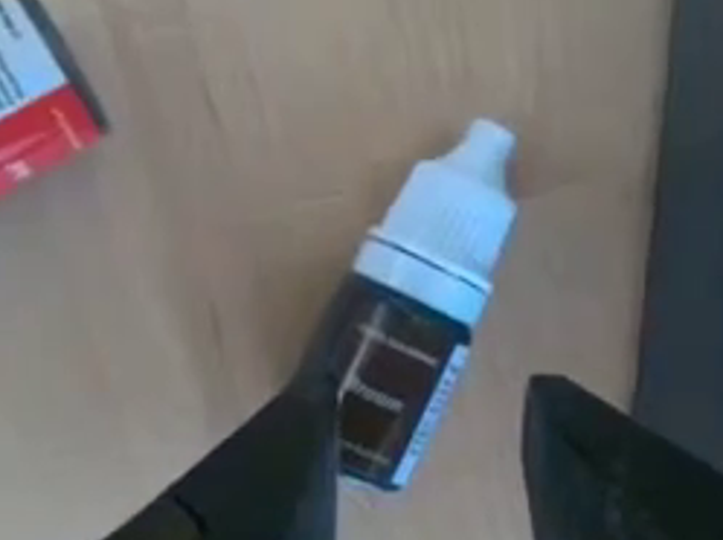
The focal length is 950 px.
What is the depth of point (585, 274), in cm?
14.0
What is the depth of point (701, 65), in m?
0.14
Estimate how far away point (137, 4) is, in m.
0.12
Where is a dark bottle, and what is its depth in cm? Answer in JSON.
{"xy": [390, 346], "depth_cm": 11.6}
